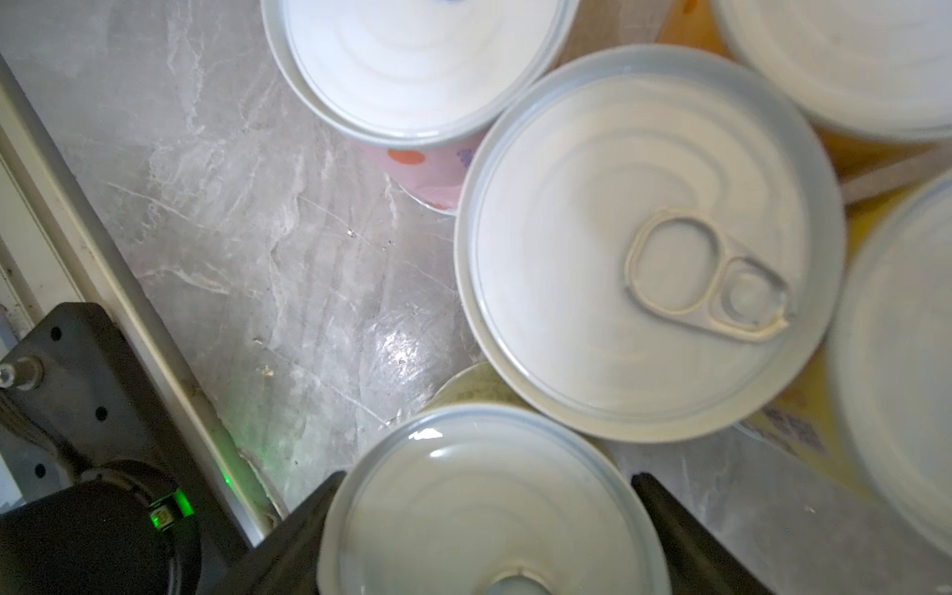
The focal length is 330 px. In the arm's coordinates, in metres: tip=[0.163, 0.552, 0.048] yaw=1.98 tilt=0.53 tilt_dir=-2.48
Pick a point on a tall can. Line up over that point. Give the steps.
Tall can: at (408, 73)
Spot straight below the gripper: (499, 442)
Gap right in the image ≈ -0.015 m
Gap up in the image ≈ 0.097 m
Image right, in the arm's axes = (cos(yaw), sin(yaw)) = (cos(1.98), sin(1.98)) = (-0.398, 0.917)
Image up, in the arm's axes = (-sin(yaw), cos(yaw)) = (-0.917, -0.398)
Move = gap right × image right + gap up × image up = -0.015 × (-0.398, 0.917) + 0.097 × (-0.917, -0.398) = (-0.083, -0.052) m
New position = tip + move = (0.163, 0.552) + (-0.083, -0.052) = (0.080, 0.500) m
Distance to move = √((-0.083)² + (-0.052)²) = 0.098 m
Lined up already (within 0.02 m)? 0.098 ≥ 0.02, so no
